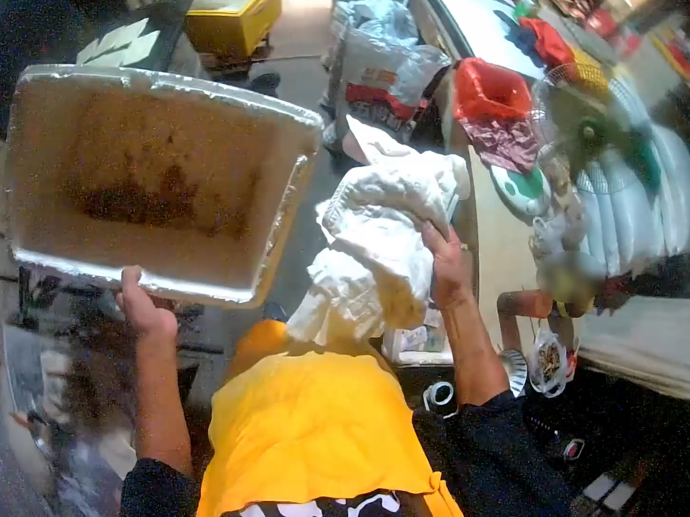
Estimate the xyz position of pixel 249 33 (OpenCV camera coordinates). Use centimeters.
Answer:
(-41.5, -106.9, 101.0)

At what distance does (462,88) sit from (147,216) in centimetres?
96.8

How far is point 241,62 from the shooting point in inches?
44.12

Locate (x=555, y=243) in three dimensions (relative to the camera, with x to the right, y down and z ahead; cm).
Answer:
(67.2, -5.3, 74.6)

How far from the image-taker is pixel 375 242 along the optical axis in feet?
1.340

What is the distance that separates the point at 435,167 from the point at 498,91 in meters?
0.620

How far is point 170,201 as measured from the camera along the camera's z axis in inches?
18.42

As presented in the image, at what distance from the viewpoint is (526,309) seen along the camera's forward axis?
2.514 ft

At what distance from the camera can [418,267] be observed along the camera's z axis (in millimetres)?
418

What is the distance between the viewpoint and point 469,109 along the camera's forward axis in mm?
790

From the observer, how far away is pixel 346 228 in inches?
16.20

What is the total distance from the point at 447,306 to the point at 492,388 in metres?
0.148

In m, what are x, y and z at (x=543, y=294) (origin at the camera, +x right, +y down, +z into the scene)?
(0.636, 0.107, 0.764)

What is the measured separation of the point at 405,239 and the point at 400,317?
0.128m

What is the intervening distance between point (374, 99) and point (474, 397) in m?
1.022

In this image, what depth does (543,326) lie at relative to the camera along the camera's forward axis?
2.451ft

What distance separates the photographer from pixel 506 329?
75.4 cm
